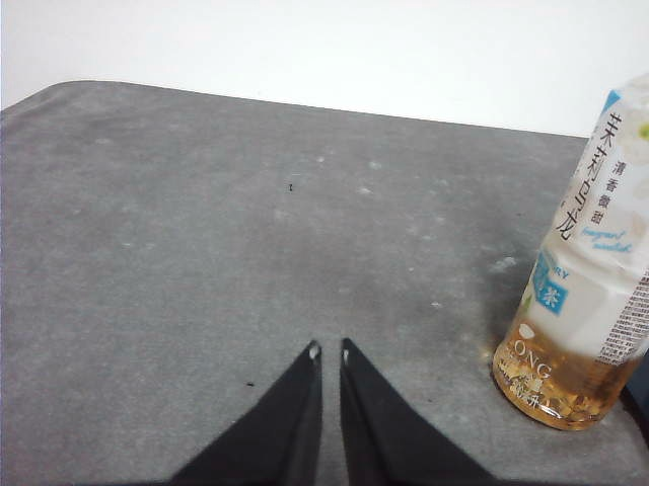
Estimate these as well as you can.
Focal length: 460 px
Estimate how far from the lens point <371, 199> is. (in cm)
About 45.9 cm.
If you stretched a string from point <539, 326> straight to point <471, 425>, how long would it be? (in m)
About 0.065 m.
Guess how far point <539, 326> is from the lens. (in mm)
About 246 mm.
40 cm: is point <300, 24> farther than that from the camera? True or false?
True.
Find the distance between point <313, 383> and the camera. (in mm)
About 98 mm.
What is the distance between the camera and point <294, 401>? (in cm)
About 8.9 cm.
